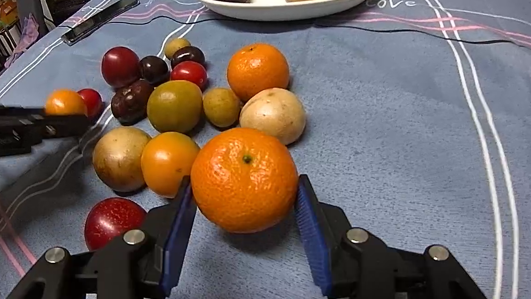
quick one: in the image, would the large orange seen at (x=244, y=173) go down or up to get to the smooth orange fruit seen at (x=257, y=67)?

up

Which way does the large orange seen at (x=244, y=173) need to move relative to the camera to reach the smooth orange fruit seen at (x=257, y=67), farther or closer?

farther

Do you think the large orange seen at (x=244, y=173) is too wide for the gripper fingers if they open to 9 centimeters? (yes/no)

No

